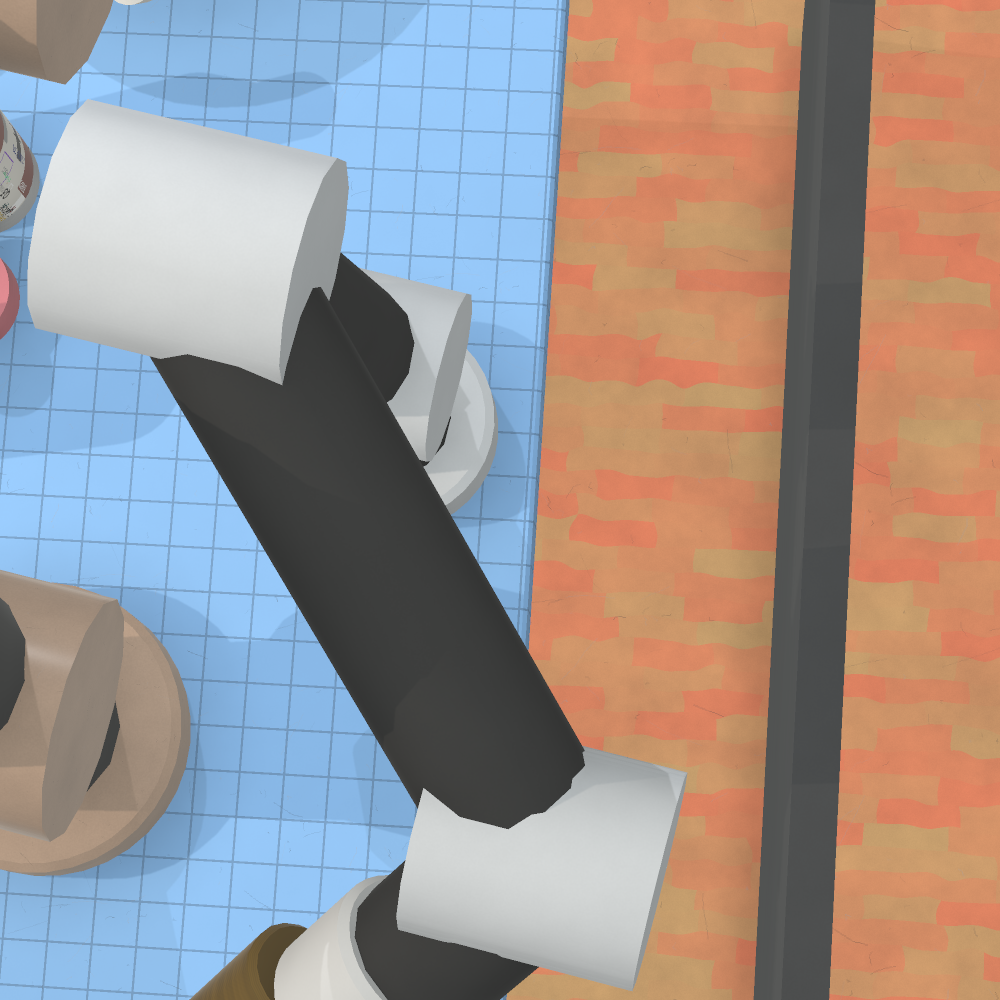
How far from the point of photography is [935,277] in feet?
8.049

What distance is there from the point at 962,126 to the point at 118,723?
1219mm

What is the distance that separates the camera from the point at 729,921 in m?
2.379

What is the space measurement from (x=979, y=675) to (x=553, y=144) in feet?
3.231

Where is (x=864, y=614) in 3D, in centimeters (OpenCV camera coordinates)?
(27.7, 8.7, 241.2)

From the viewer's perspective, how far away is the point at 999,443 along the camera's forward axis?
2.428 m

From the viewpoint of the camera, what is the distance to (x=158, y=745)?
145.1 centimetres

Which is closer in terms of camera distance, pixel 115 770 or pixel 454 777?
pixel 454 777

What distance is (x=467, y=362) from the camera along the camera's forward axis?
1.472 m

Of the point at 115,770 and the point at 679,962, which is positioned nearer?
the point at 115,770

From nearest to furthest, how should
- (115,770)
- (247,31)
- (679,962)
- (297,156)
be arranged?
1. (297,156)
2. (115,770)
3. (247,31)
4. (679,962)

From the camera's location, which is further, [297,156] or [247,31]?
[247,31]

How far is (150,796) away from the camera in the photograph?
56.99 inches

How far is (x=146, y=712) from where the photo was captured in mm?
1454

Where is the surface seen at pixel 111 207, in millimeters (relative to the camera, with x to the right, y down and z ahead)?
(-116, -87, 946)

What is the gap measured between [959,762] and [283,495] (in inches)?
58.30

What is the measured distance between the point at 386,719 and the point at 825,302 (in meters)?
0.438

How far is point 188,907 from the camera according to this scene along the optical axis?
1.472 meters

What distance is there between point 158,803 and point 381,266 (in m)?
0.278

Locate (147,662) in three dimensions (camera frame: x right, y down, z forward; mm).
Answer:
(-162, 75, 1458)

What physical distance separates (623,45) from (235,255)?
62.87 inches

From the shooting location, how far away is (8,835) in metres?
1.448

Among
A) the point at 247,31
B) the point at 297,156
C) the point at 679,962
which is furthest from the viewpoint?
the point at 679,962
